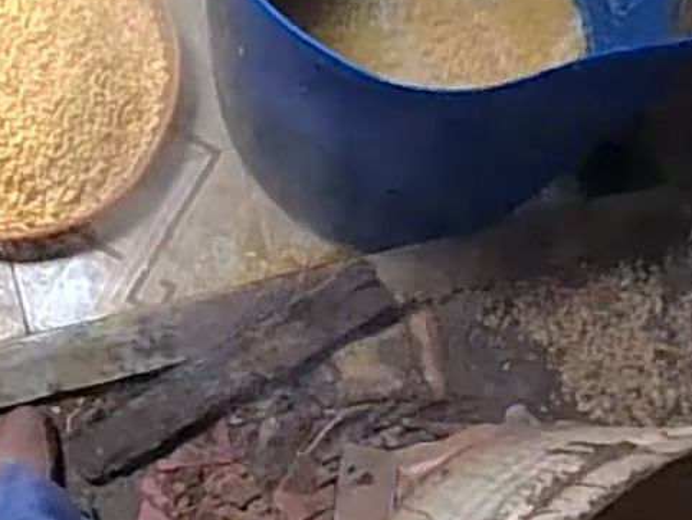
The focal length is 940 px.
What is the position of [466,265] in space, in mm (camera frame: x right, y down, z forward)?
(167, 15, 1398)

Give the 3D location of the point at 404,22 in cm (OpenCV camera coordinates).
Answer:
(8.0, -35.6, 151.6)

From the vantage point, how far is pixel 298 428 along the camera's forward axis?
1.32 meters

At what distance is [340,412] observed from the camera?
132.4cm

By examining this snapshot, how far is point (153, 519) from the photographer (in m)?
1.30

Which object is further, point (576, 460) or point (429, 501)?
point (429, 501)

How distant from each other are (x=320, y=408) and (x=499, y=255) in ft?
1.14

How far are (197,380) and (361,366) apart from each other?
0.23 metres

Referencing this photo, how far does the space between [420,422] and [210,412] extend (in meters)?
0.30

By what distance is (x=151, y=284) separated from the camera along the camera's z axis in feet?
4.89

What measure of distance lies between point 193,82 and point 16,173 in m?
0.34

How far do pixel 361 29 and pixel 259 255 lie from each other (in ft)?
1.25

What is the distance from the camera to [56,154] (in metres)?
1.39

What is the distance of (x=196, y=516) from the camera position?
4.269 feet

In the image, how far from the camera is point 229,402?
1.32 m

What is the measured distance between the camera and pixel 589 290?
1447 mm

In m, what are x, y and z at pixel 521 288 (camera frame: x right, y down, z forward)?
(0.248, 0.049, 1.417)

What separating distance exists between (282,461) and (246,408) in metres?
0.09

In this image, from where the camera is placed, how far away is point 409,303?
1.36 metres
